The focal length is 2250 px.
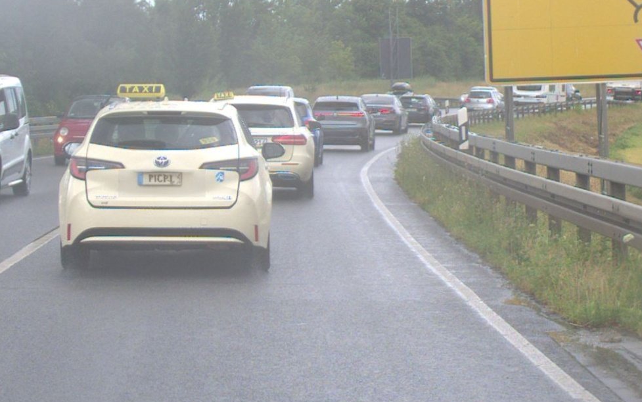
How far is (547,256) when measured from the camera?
19.0m

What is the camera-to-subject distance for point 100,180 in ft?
58.3

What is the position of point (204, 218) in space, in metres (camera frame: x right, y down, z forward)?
(-0.92, 0.13, 17.80)

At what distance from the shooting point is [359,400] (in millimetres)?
11396

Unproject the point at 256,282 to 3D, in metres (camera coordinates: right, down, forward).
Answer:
(-0.52, 0.65, 18.09)

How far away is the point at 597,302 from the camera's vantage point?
51.9 feet

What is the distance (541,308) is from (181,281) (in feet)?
10.9

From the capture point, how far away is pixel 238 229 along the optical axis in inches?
698

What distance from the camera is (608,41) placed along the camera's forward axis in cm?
3862

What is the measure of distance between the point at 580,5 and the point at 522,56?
131 centimetres

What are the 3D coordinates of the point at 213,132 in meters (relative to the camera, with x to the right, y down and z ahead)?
(-0.87, -0.55, 18.36)

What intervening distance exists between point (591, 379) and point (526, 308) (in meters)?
3.82

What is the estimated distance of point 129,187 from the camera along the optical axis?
1776cm

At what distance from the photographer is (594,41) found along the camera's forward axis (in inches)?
1521

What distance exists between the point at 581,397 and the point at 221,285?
249 inches

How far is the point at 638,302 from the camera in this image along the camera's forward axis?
1507 centimetres
